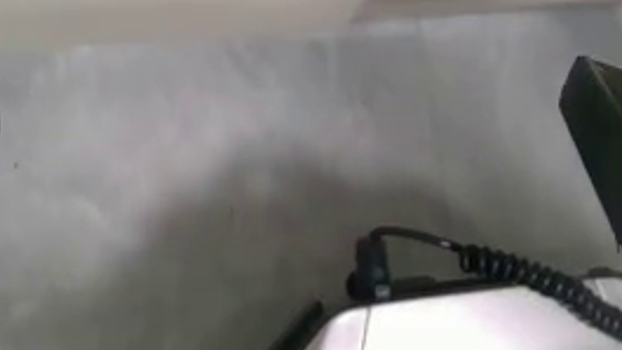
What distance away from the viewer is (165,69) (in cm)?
79.3

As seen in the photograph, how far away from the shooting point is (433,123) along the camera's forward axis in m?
0.852

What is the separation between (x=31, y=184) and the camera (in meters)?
0.746

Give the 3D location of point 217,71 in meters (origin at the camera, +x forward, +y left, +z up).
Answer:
(0.806, 0.101, 0.111)

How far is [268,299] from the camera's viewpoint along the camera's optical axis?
0.787 m

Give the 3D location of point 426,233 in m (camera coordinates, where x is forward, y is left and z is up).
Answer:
(0.847, -0.121, -0.062)

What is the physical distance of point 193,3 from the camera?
2.005 ft

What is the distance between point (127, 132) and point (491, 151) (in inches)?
15.57

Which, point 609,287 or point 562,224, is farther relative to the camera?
point 562,224

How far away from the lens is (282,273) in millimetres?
793

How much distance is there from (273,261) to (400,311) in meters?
0.252

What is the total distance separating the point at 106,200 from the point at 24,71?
0.159 m

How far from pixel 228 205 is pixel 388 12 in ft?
0.826

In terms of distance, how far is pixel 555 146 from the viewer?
0.878m

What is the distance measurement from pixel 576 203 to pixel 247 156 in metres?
0.366

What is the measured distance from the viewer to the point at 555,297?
0.579 m

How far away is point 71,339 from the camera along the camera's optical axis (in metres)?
0.740

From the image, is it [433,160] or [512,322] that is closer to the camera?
[512,322]

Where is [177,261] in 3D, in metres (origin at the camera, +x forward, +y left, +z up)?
(0.771, 0.137, -0.087)

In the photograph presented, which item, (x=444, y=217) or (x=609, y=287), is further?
(x=444, y=217)

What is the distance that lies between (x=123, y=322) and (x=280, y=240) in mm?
179
